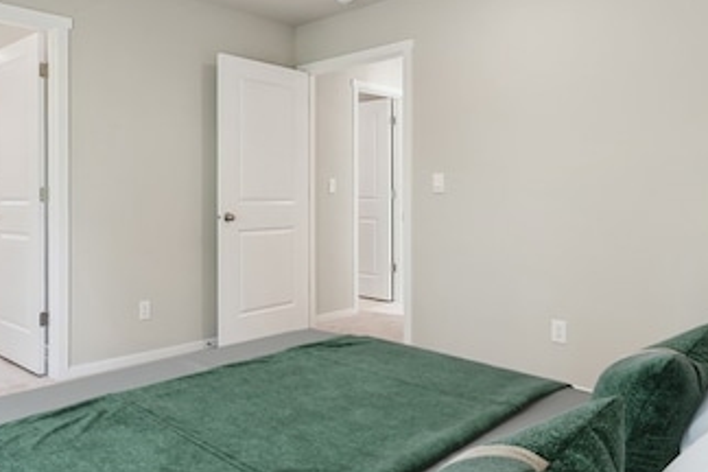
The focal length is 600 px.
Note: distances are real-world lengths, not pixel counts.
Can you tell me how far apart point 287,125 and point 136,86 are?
1.27 metres

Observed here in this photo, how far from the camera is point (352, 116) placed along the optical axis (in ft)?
18.4

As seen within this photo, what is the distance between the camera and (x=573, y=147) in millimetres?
3473

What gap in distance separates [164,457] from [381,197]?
17.7ft

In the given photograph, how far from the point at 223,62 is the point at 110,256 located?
1548 millimetres

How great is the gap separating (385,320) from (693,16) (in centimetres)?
330

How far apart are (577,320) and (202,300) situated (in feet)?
7.83

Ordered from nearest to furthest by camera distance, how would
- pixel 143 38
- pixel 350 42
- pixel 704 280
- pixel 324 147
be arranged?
pixel 704 280
pixel 143 38
pixel 350 42
pixel 324 147

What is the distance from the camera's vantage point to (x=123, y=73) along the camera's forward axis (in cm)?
363

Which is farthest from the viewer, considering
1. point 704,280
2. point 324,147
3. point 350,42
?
point 324,147

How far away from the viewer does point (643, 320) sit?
10.8 feet

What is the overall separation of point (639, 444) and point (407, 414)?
0.62 metres

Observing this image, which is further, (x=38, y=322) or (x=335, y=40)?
(x=335, y=40)

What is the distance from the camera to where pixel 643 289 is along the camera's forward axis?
3297 mm

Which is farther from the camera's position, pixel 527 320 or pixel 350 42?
pixel 350 42

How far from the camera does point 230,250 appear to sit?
419 centimetres

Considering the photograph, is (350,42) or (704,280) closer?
(704,280)

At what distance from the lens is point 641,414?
3.89 feet

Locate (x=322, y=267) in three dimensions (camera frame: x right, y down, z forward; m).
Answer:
(-0.31, 0.27, 5.33)

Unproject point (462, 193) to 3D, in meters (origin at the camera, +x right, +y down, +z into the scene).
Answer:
(0.64, -0.28, 3.89)

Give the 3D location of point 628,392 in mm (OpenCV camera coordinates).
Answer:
(483, 278, 1201)

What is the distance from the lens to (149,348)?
3.89 metres

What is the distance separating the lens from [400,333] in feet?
16.5
